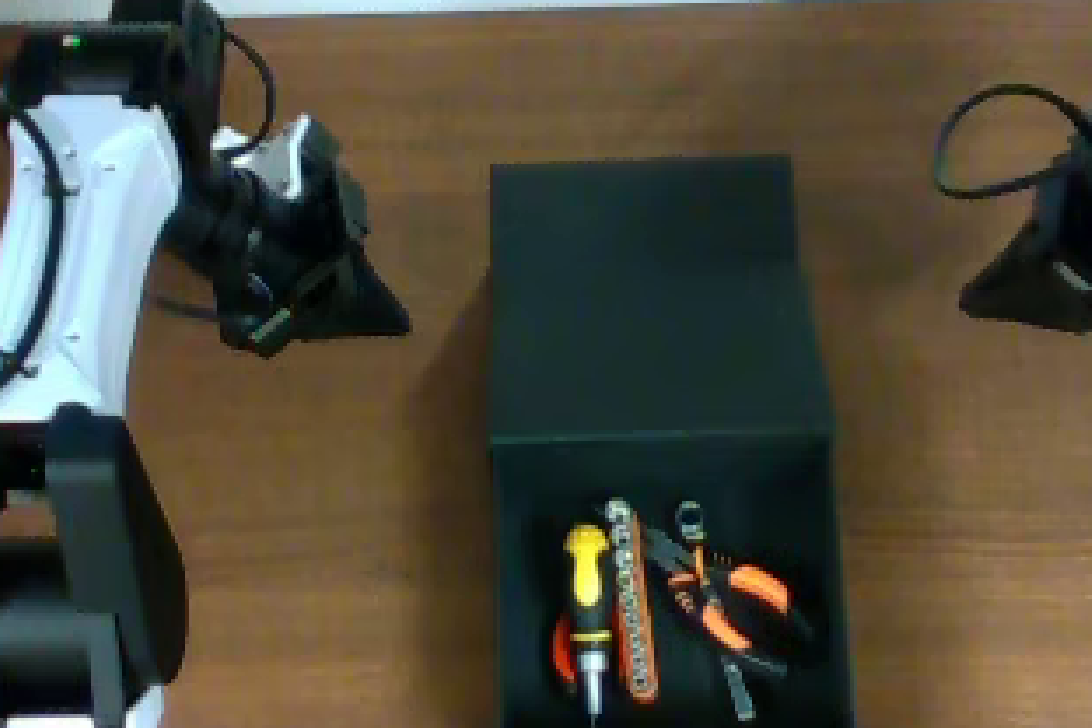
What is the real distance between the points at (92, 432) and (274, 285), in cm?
27.3
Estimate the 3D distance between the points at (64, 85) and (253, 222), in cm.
13.8
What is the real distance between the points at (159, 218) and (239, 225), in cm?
10.6
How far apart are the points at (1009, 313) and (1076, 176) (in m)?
0.090
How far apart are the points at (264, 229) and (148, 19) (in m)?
0.116
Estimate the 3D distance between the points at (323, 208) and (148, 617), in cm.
30.9
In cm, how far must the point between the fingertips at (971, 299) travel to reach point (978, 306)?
1.7
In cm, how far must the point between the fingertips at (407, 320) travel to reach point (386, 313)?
3.3
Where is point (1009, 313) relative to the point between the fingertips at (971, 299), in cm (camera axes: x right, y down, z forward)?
1.4, 1.1, -2.9
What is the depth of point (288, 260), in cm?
83.7
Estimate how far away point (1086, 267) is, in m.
0.825
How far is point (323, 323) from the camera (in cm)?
86.9
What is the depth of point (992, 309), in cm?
90.4
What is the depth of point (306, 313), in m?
0.859
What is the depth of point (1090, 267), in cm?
82.7
